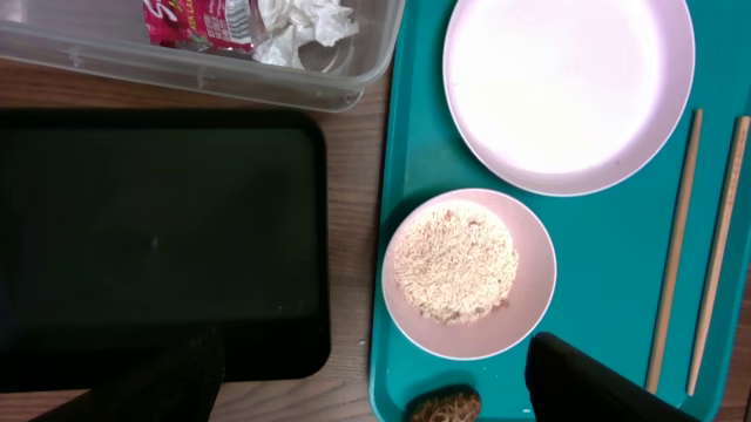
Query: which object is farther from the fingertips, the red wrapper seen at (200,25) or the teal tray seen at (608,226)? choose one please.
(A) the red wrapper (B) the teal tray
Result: B
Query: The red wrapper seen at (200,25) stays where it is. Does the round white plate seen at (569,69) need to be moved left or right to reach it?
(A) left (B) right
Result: A
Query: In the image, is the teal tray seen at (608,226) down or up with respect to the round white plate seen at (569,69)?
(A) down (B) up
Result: A
